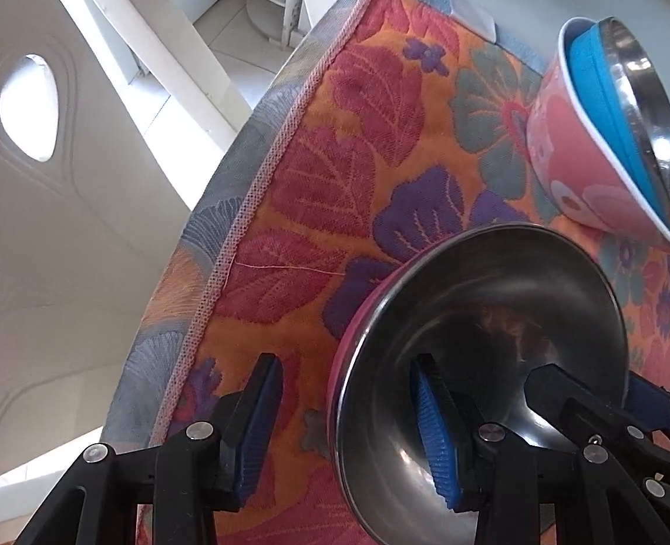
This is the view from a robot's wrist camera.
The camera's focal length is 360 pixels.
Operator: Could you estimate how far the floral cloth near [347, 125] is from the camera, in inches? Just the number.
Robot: 5.4
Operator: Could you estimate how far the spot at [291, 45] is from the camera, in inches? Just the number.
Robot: 32.3
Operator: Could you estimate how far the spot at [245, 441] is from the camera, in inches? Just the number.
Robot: 3.1
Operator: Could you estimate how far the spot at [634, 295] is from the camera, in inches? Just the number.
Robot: 6.7
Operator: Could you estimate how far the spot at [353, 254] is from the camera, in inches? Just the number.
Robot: 5.3
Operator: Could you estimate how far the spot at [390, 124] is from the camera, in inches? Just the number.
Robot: 5.6
